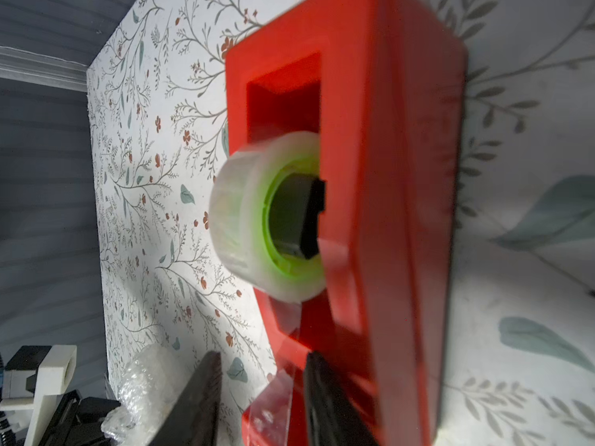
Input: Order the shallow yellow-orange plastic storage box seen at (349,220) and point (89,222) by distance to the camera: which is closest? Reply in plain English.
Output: This photo doesn't show any shallow yellow-orange plastic storage box.
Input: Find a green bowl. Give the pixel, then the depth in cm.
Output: I don't see a green bowl.
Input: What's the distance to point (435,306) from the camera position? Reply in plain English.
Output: Somewhere near 10.4 cm.
